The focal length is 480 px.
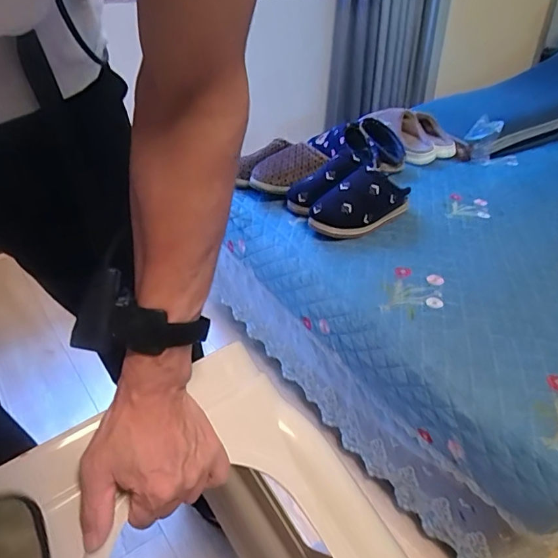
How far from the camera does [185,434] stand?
0.398 meters

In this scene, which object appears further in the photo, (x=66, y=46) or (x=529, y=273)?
(x=529, y=273)

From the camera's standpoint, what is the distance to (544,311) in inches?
32.45

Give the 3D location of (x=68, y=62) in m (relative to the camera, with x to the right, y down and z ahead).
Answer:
(-0.180, -0.185, 0.425)

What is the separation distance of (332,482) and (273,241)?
65.2 centimetres

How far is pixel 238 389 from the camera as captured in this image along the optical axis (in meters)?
0.474

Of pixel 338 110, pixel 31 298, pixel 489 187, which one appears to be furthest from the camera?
pixel 338 110

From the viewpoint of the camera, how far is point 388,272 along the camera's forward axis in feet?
2.958

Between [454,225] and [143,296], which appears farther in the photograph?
[454,225]

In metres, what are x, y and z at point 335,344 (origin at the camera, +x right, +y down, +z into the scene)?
(0.111, 0.128, 0.928)

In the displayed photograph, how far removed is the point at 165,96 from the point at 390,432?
2.411ft

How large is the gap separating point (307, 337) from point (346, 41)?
63.01 inches

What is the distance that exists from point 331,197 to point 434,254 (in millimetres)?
241

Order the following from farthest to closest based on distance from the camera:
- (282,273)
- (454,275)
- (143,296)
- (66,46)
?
(282,273)
(454,275)
(66,46)
(143,296)

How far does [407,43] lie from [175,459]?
2279mm

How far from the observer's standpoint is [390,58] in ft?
7.240

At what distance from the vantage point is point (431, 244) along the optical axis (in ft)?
3.224

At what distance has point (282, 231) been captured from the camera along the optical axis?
41.28 inches

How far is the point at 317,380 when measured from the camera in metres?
1.056

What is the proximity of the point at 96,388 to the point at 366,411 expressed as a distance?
2.258 ft

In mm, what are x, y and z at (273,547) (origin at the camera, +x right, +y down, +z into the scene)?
(-8, 430, 749)

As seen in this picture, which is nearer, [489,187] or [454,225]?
[454,225]

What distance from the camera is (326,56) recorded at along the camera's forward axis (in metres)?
2.178
